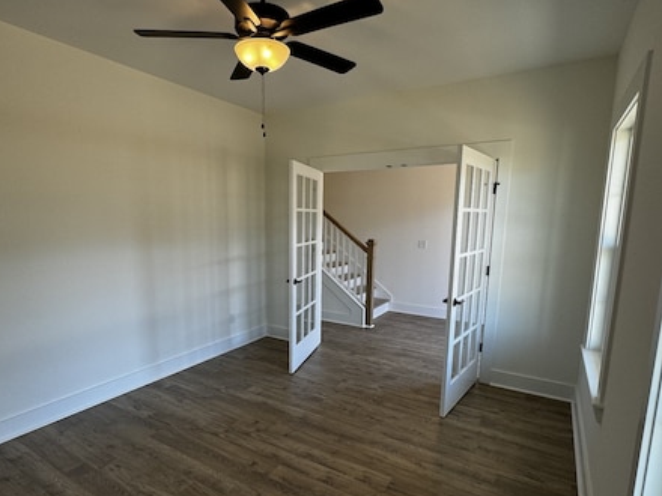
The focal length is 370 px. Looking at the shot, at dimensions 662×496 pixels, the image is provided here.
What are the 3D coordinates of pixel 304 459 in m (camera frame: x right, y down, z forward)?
(-0.18, 1.36, 2.27)

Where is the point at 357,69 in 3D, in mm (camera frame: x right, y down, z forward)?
(190, -1463, 3265)

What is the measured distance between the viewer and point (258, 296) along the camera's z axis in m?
4.55

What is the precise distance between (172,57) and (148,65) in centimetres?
30

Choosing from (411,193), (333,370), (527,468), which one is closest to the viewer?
(527,468)

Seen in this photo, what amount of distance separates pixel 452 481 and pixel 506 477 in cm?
34

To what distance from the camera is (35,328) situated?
2.44 meters

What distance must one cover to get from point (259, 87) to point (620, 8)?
2.68 meters

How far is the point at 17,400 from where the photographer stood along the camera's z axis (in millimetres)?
2332

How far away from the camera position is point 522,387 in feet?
11.1

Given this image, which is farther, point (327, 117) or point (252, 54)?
point (327, 117)

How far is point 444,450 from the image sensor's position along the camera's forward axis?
2.46m

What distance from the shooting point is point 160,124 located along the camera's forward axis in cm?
334

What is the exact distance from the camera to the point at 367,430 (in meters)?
2.63

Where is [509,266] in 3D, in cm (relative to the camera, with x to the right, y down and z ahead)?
(154, 19, 342)

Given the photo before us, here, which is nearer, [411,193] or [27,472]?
[27,472]

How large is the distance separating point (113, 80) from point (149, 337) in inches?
86.4

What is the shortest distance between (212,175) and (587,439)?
3719 millimetres

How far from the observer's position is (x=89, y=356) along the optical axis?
2.78 meters

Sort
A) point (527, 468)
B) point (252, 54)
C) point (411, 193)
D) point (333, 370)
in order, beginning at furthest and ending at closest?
1. point (411, 193)
2. point (333, 370)
3. point (527, 468)
4. point (252, 54)

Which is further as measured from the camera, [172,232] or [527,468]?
[172,232]

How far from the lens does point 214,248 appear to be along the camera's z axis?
3933mm

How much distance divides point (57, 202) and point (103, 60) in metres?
1.17
